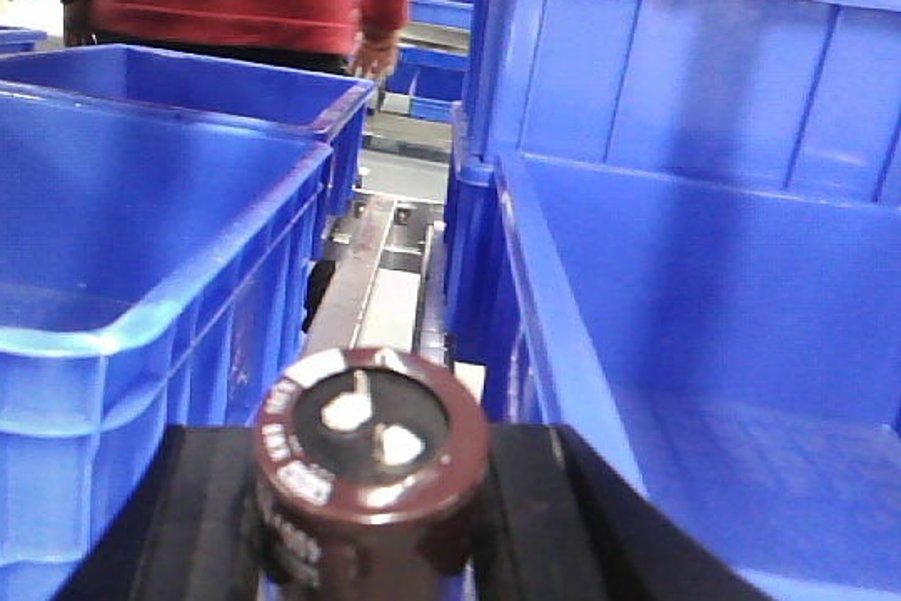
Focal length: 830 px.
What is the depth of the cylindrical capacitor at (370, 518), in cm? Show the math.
Actual size ≈ 2.3 cm
Edge pixels: (262, 518), (471, 518)
Size in pixels = 471 − 262 = 209 px
Distance = focal length × actual size ÷ size in pixels = 830 × 2.3 ÷ 209 = 9.1 cm
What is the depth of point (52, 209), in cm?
65.6
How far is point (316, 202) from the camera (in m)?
0.627
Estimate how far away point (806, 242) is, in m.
0.580
